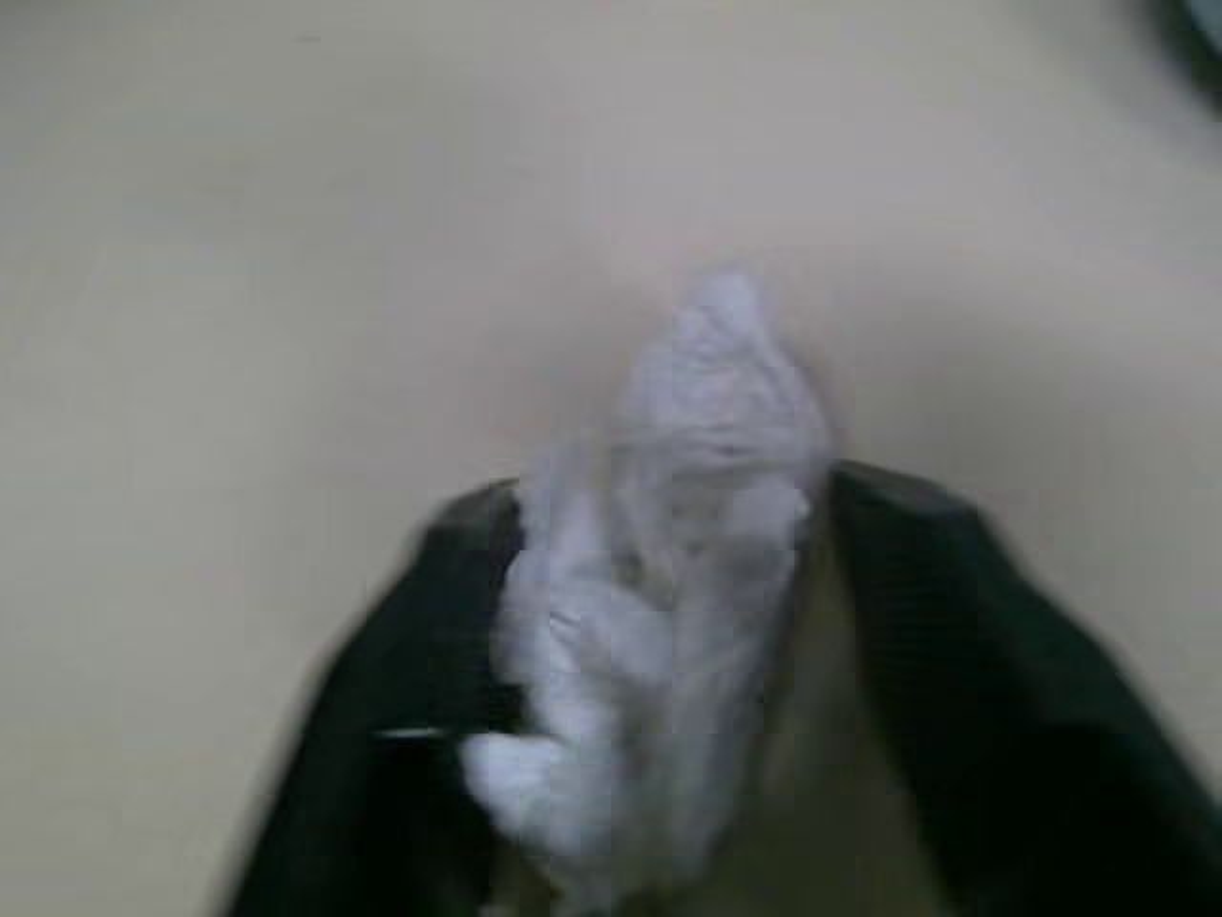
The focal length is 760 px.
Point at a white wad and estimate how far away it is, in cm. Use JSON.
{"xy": [669, 520], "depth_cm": 9.0}
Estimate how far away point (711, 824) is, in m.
0.07
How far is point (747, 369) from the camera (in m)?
0.10
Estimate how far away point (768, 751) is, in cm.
8.0
